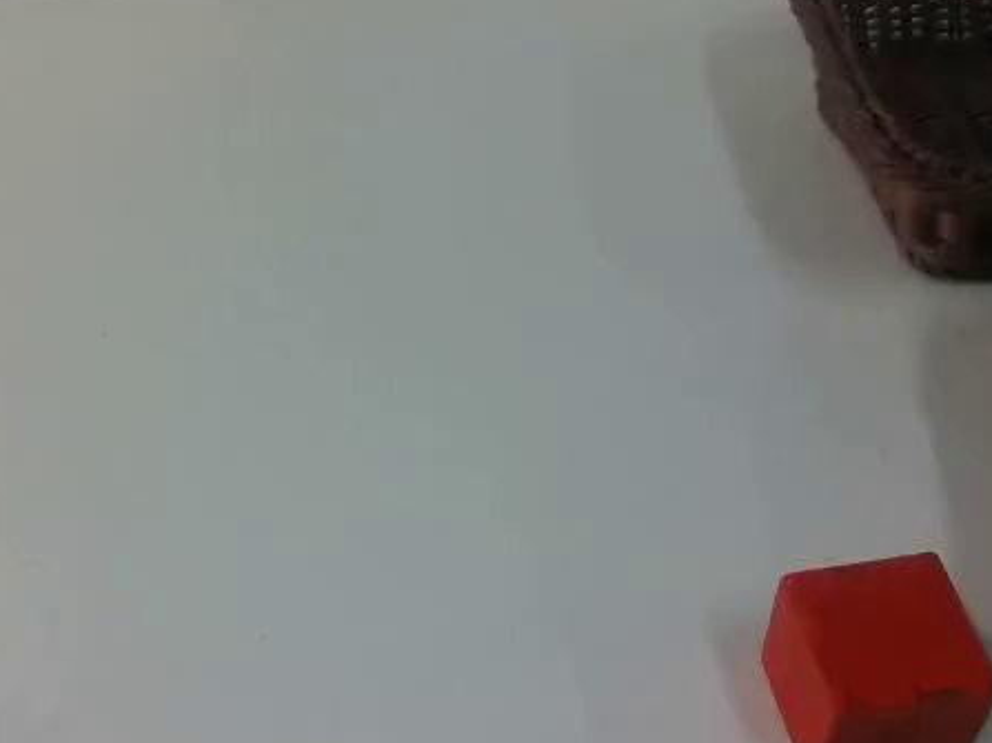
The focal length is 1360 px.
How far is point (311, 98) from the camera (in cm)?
66.8
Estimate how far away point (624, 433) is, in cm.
51.7
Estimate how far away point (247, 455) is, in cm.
52.1
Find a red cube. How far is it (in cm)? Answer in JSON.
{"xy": [879, 670], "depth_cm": 39.0}
